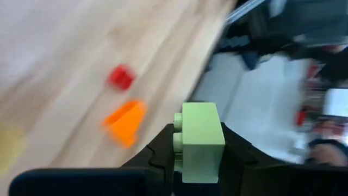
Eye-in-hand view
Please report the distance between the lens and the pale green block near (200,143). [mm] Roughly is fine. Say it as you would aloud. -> seventy-nine millimetres
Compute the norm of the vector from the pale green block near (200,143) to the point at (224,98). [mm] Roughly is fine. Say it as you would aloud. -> two thousand three hundred twenty-one millimetres
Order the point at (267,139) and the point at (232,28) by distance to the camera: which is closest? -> the point at (232,28)
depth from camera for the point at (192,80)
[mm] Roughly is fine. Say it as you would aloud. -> four hundred forty millimetres
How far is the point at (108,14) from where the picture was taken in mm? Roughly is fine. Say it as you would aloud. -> two hundred seventy-one millimetres
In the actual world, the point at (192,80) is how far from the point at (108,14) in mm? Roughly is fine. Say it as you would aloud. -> two hundred thirty-eight millimetres
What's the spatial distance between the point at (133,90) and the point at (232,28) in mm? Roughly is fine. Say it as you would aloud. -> five hundred twenty millimetres
